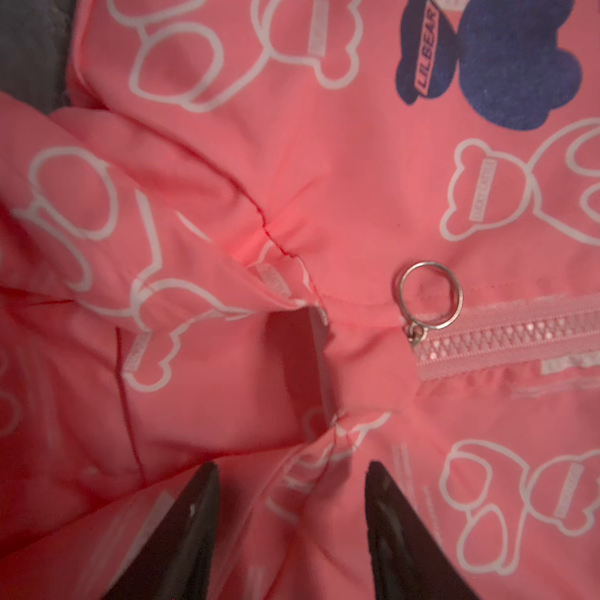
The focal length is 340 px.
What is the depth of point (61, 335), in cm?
10.5
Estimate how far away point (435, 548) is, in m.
0.064
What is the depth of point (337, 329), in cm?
10.3
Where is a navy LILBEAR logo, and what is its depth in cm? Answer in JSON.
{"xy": [521, 76], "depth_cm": 10.5}
